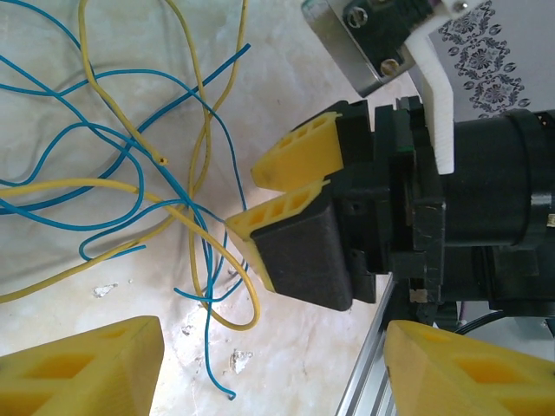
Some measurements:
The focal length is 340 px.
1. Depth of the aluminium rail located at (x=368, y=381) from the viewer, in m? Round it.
0.30 m
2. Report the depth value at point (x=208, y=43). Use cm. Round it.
25 cm
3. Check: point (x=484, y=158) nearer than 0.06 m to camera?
no
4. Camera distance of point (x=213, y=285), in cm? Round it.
22 cm
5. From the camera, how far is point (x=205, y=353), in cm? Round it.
20 cm
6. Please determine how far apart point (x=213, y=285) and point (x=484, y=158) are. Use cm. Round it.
16 cm
